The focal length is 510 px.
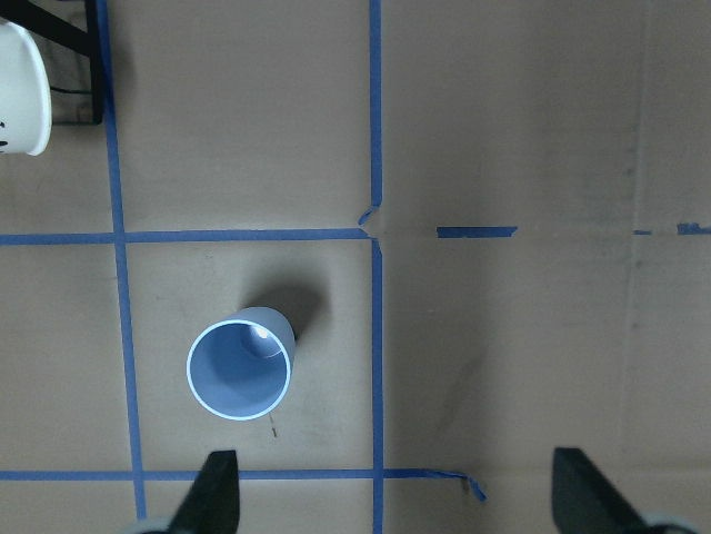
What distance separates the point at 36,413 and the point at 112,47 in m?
0.36

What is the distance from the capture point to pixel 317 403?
503mm

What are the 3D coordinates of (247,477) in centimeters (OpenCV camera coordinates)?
(-11.3, 21.2, 51.5)

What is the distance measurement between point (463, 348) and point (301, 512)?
0.23 metres

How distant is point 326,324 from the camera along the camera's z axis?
491 millimetres

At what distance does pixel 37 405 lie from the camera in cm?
50.4

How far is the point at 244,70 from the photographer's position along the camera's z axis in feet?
1.50

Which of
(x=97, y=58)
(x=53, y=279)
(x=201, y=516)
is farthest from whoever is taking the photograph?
(x=53, y=279)

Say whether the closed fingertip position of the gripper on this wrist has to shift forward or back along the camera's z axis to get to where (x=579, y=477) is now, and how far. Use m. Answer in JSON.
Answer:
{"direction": "back", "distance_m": 0.033}

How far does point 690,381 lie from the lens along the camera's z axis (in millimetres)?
495

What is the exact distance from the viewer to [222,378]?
437 mm

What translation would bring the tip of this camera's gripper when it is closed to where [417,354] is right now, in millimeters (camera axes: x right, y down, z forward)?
(43, 26, 333)

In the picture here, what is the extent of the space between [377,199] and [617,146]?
0.22 meters

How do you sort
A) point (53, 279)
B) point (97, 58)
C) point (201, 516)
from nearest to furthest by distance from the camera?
point (201, 516)
point (97, 58)
point (53, 279)

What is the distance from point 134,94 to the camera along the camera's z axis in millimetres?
461

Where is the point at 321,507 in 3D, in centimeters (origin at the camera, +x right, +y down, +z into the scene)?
(-3.9, 24.3, 51.8)

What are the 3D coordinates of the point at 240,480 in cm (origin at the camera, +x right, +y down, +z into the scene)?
(-12.0, 21.4, 51.5)

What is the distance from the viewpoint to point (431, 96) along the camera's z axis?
0.46 metres

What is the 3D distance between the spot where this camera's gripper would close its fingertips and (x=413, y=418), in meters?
0.36

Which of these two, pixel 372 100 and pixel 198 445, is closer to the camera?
pixel 372 100

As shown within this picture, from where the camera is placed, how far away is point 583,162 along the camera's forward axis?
1.528ft

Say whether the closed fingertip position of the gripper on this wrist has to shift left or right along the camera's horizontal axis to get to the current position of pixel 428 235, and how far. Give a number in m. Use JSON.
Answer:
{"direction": "right", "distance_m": 0.051}

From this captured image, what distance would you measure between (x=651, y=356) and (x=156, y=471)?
499 mm

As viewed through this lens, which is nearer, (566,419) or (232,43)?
(232,43)

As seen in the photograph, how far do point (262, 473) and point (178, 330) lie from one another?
6.52 inches

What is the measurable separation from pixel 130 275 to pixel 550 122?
0.41 meters
